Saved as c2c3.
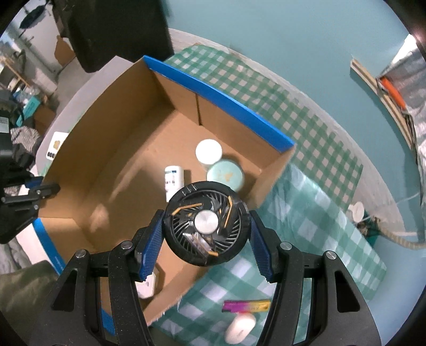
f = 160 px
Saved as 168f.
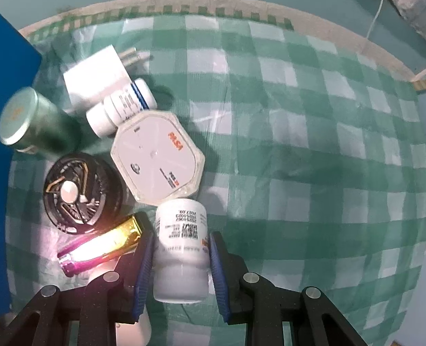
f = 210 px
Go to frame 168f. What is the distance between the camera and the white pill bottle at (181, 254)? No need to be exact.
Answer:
98 mm
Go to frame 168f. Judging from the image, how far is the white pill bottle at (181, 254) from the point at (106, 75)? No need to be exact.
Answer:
137 mm
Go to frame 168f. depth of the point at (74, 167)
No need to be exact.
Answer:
120 mm
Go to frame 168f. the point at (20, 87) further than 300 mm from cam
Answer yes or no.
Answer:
no
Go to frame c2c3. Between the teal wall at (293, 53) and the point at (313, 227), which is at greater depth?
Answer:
the teal wall at (293, 53)
